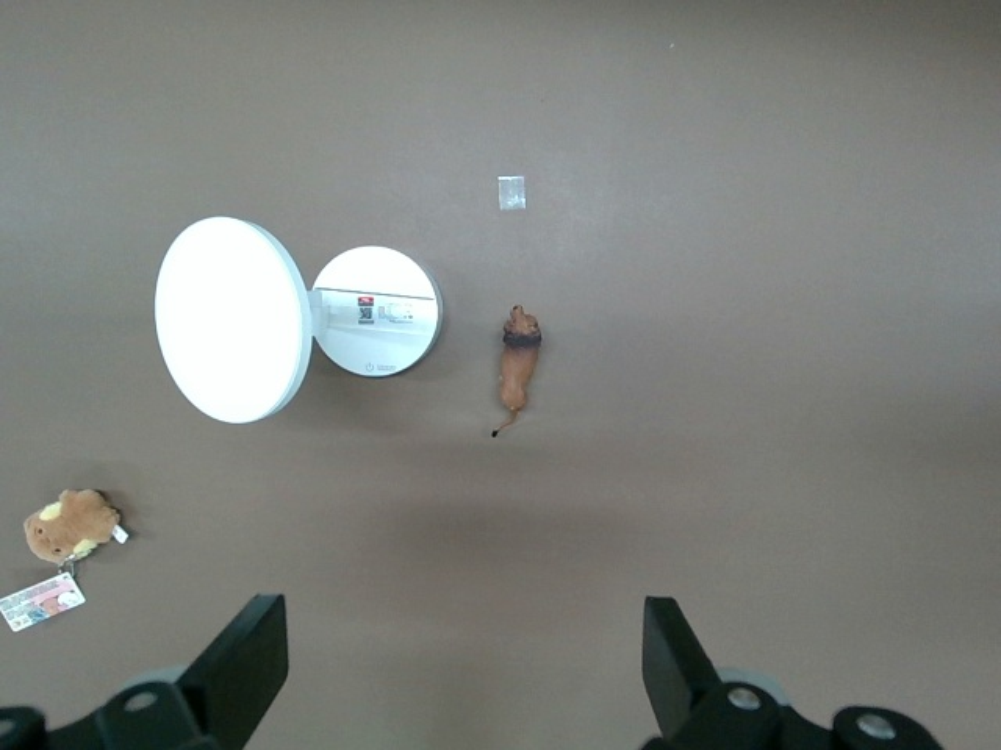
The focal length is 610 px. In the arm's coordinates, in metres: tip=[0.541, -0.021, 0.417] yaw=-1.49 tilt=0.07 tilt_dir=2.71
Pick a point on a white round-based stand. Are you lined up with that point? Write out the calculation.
White round-based stand: at (238, 316)
Where the gripper would land: (509, 385)
Offset right in the image ~ -0.146 m
Offset up in the image ~ 0.074 m
Image right, in the arm's axes = (cos(yaw), sin(yaw)) = (cos(-1.49), sin(-1.49)) = (0.081, -0.997)
Image up, in the arm's axes = (-sin(yaw), cos(yaw)) = (0.997, 0.081)
Move = offset right * image right + offset up * image up = -0.146 * (0.081, -0.997) + 0.074 * (0.997, 0.081) = (0.062, 0.152) m
New position = tip + move = (0.541, -0.021) + (0.062, 0.152) = (0.603, 0.131) m
Length of the move = sqrt(0.062**2 + 0.152**2) = 0.164 m
Lined up (within 0.02 m)? 0.164 >= 0.02, so no
